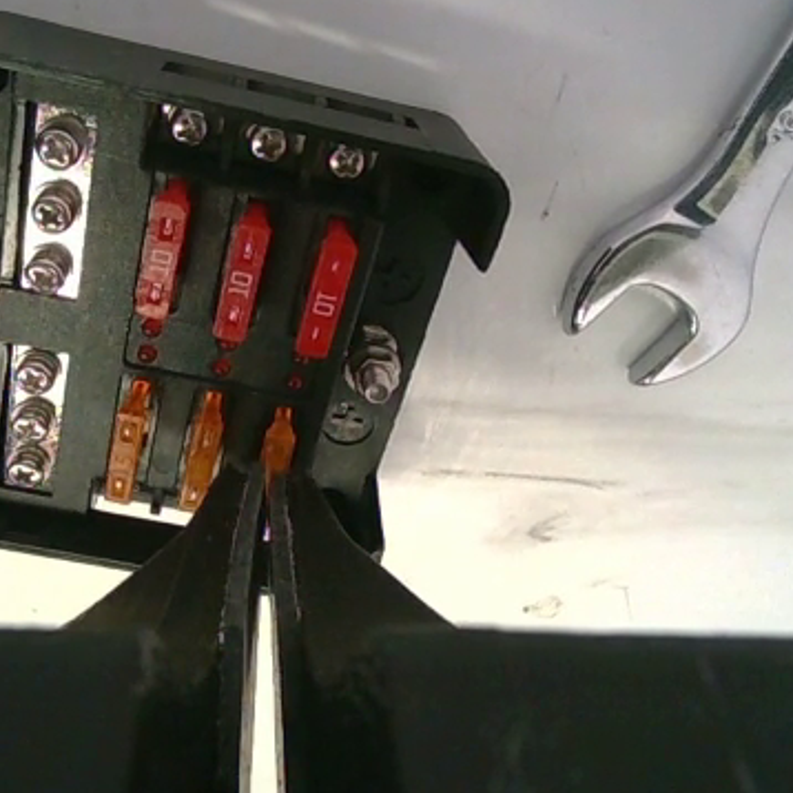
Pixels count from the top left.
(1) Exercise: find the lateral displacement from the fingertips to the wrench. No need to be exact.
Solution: Right by 8 cm
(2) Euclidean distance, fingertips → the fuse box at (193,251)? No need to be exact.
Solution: 4 cm
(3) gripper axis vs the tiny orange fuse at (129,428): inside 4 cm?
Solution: Yep
